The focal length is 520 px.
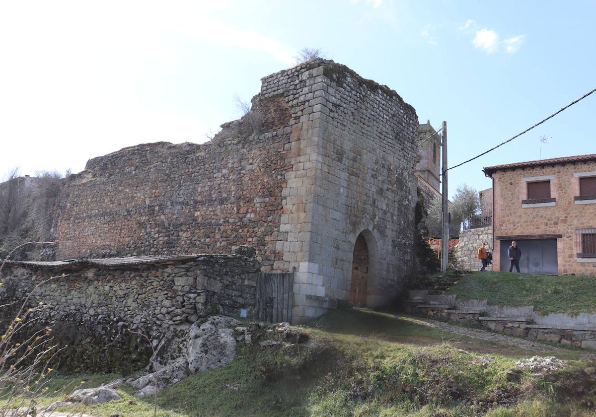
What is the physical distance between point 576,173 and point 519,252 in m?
3.59

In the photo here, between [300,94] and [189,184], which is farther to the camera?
[189,184]

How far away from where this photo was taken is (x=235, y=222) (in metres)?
13.1

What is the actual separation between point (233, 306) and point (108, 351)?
8.32 feet

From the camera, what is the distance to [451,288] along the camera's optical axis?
1342 cm

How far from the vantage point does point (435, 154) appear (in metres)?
33.5

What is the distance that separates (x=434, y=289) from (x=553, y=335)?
366 centimetres

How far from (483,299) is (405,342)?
3.89 meters

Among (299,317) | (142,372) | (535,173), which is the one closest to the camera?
(142,372)

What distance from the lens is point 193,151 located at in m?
15.4

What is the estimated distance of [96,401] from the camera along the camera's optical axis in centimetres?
765

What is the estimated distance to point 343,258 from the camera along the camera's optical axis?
12156 mm

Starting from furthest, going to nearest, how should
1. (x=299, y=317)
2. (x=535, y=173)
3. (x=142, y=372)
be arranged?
(x=535, y=173) > (x=299, y=317) > (x=142, y=372)

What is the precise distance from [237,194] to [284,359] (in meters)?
5.90

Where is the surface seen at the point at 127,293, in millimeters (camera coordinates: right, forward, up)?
(-3404, 10367, -1695)

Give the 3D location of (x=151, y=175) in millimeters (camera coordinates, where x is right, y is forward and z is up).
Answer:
(-4715, 16641, 1061)

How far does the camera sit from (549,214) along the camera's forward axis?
1830cm

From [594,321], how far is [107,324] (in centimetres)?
971

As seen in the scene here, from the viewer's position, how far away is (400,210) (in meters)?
14.5

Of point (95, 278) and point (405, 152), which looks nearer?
point (95, 278)

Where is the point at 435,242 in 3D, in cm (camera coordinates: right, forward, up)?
(607, 2291, -148)

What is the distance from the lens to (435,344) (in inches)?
339

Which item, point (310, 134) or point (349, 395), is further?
point (310, 134)
